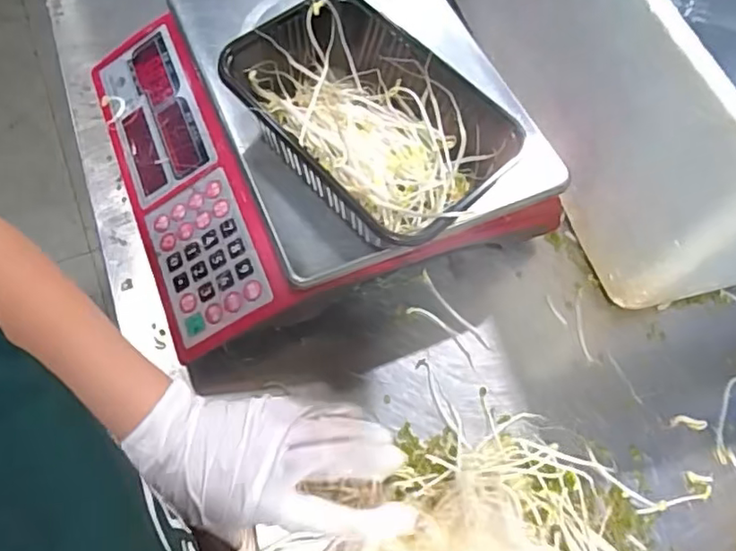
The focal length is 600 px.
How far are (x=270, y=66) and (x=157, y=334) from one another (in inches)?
8.83

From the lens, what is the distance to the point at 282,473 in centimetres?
34.8

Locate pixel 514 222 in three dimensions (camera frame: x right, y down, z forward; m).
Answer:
(0.108, -0.040, 0.451)

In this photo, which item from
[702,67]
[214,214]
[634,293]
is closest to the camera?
[702,67]

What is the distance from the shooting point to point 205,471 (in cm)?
33.8

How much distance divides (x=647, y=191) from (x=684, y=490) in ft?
0.728

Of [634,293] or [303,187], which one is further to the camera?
[634,293]

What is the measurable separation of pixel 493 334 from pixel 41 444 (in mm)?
354

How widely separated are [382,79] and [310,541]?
32.3cm

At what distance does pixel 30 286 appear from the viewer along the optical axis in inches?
13.62

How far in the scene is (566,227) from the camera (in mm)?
547

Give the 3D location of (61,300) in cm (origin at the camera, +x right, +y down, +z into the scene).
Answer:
(-18.8, 1.5, 35.5)

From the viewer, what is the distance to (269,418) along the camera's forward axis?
36.5 centimetres

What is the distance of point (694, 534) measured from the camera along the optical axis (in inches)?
17.84

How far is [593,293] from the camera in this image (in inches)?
20.80

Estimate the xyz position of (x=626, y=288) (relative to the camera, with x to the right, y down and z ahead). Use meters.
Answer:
(0.206, 0.009, 0.496)

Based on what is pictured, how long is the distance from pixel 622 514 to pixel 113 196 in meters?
0.477

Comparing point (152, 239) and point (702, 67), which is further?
point (152, 239)

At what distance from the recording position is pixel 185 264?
1.437ft

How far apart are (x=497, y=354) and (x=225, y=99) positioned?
0.293 metres

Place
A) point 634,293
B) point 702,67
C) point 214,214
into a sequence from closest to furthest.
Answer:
point 702,67
point 214,214
point 634,293

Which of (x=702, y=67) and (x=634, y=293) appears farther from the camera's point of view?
(x=634, y=293)

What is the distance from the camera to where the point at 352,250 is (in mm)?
395
